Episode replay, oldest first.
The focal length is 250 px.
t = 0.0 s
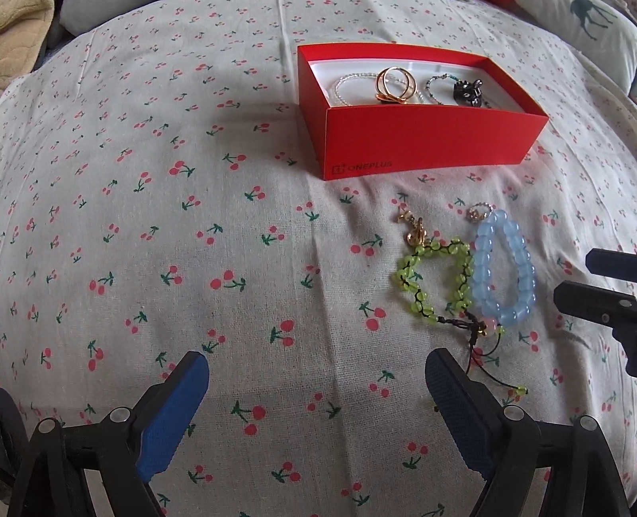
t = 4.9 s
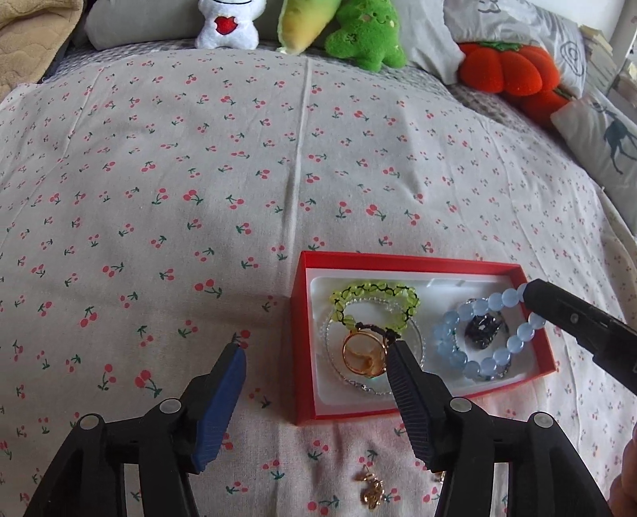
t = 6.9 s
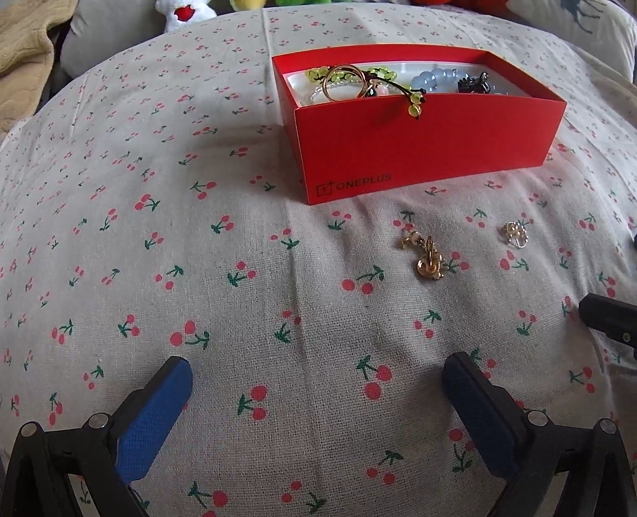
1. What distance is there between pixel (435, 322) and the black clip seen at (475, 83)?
0.160 metres
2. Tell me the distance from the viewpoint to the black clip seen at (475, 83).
0.143 metres
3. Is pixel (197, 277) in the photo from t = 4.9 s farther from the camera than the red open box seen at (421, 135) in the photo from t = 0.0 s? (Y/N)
Y
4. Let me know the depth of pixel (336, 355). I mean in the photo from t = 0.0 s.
0.134 metres
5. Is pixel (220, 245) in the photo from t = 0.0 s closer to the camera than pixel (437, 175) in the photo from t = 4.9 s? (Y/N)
Y
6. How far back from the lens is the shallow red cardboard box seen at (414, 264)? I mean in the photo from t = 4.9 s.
0.183 metres
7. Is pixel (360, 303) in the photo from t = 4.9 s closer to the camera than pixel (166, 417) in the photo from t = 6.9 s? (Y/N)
N
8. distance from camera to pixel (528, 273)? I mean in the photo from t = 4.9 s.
0.267 metres
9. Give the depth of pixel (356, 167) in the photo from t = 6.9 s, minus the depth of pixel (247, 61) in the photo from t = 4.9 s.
-0.178 metres
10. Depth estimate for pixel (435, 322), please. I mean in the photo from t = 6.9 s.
0.110 metres
